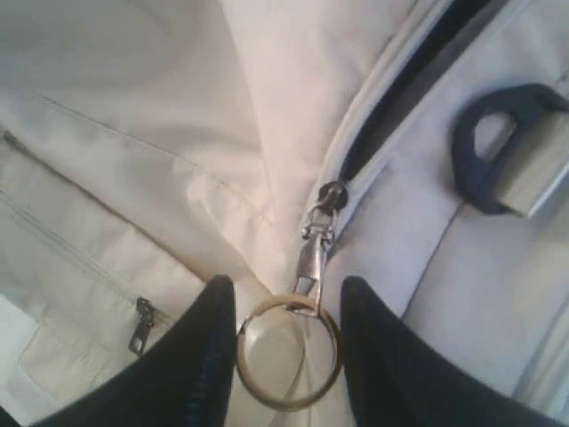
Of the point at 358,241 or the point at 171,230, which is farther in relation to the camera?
the point at 171,230

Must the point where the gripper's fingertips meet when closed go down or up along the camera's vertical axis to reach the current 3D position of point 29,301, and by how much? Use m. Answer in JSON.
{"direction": "down", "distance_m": 0.037}

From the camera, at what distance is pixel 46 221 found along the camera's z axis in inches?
10.77

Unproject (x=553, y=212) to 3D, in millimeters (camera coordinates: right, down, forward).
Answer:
(86, 5, 141)

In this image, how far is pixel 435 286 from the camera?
140 millimetres

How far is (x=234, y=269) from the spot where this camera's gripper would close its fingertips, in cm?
12.3

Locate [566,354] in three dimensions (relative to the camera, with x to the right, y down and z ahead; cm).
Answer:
(8.2, 4.6, 12.7)

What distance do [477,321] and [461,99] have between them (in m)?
0.08

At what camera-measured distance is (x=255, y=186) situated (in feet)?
0.79

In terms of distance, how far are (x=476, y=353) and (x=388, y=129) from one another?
0.08 meters

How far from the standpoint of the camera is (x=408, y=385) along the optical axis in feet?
0.21

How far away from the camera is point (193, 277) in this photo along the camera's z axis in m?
0.24

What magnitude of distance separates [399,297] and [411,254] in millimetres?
15

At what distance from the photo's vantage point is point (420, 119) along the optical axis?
0.16 metres

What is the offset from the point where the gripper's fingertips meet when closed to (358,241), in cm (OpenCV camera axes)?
(2.4, -1.8, 2.8)

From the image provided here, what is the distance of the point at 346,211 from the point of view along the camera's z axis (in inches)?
5.84

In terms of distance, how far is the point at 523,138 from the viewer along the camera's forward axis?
0.493 feet

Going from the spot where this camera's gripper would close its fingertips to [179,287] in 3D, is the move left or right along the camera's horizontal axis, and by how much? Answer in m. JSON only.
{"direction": "left", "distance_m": 0.060}

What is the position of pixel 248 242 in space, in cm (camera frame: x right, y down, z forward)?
(-1.9, 2.5, 23.1)

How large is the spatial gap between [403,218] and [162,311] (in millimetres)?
159

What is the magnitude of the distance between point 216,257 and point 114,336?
8.5 cm

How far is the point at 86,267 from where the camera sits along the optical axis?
266 mm

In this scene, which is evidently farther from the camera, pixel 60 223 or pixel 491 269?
pixel 60 223

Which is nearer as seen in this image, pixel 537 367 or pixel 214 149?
pixel 537 367

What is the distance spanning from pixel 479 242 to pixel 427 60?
0.07m
